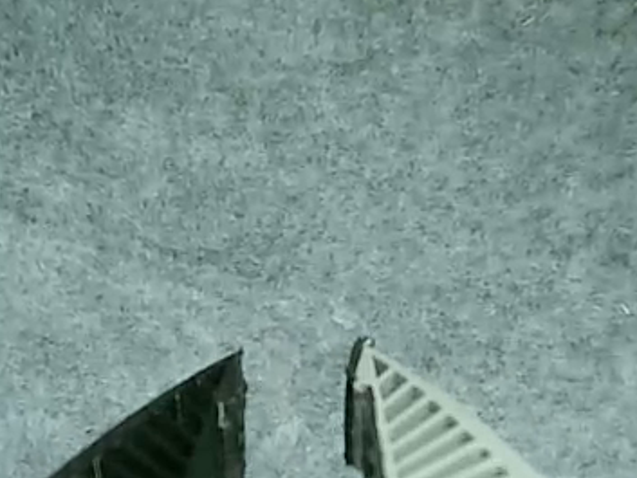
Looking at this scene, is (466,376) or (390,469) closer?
(390,469)

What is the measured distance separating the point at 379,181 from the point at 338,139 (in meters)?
0.014

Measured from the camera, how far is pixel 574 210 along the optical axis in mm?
195

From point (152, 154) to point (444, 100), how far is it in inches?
2.77

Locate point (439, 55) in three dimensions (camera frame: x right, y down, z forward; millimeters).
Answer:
(28, -43, 192)

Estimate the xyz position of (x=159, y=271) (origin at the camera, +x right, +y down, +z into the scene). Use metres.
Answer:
(-0.039, 0.008, 0.198)

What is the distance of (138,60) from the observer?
0.193m

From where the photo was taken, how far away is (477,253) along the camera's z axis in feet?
0.645

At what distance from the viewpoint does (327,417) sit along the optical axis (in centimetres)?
20.1

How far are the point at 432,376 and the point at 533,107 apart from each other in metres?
0.068

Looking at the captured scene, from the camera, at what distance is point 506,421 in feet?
0.659

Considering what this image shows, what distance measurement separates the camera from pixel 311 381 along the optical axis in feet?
0.656

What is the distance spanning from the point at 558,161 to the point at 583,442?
69 millimetres

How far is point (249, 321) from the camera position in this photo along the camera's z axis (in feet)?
0.652

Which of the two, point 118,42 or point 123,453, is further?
point 118,42

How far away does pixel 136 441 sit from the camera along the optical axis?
110 millimetres

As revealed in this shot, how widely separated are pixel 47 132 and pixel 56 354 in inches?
2.15

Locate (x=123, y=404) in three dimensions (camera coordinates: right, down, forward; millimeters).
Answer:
(-49, 42, 202)

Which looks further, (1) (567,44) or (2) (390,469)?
(1) (567,44)

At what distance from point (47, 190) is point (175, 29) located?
4.9cm

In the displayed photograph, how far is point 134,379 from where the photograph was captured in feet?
0.658
